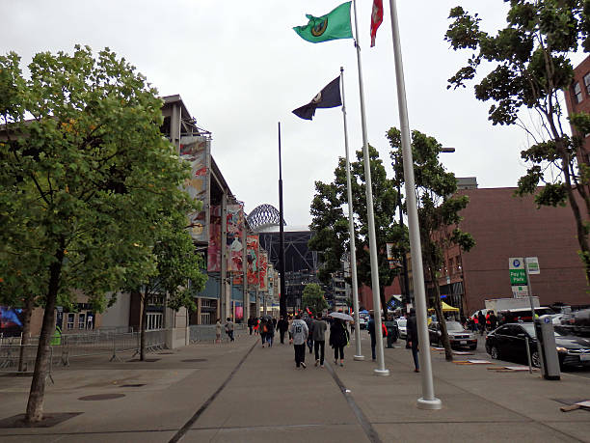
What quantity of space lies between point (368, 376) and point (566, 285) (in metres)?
48.6

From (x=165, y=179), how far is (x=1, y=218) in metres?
2.64

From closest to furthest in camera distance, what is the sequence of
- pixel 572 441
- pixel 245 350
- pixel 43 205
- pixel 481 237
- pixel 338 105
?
1. pixel 572 441
2. pixel 43 205
3. pixel 338 105
4. pixel 245 350
5. pixel 481 237

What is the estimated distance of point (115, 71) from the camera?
28.0ft

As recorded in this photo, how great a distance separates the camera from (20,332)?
99.6ft

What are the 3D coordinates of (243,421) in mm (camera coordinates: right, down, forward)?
(-831, 3215, 7016)

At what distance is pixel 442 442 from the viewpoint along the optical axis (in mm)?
5598

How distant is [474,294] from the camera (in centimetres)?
5134

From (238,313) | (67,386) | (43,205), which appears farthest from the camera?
(238,313)

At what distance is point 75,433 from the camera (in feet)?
21.7

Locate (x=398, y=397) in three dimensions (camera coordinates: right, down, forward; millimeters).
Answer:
(2094, 3545, 8797)

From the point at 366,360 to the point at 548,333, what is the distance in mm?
7125

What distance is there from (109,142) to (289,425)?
565 centimetres

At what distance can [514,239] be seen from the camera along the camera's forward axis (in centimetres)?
5294

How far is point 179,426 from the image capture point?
6859mm

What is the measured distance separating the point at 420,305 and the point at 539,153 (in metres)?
4.72

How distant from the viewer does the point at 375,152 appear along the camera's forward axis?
2961cm

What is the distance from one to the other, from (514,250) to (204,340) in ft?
127

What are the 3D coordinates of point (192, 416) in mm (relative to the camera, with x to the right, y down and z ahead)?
(-1777, 3370, 7535)

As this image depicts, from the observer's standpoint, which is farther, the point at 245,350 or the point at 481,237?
the point at 481,237

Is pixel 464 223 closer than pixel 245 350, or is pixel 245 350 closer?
pixel 245 350

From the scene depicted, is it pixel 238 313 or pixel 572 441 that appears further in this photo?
pixel 238 313

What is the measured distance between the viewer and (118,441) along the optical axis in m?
6.07
